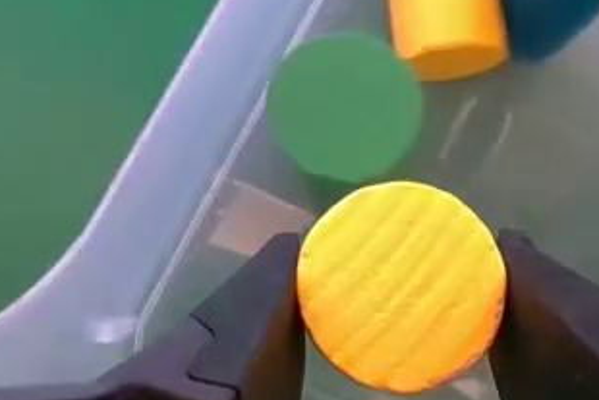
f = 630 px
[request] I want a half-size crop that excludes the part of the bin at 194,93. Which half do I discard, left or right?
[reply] Left
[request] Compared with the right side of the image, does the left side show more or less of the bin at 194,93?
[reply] More
